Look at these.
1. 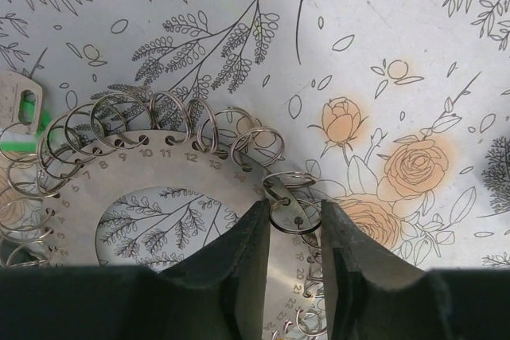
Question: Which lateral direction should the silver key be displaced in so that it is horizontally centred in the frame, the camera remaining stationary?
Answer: right

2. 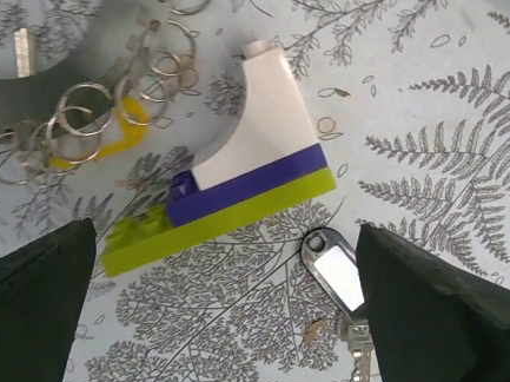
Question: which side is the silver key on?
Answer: right

